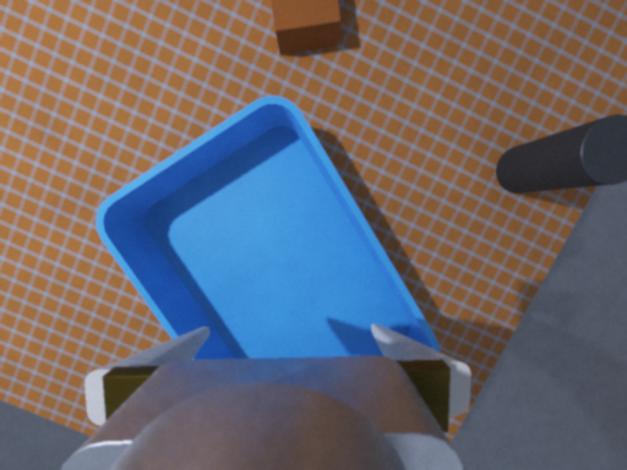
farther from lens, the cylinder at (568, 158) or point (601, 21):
point (601, 21)
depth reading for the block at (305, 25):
194 millimeters
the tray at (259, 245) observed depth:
238 millimeters
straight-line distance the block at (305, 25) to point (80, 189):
263 millimeters
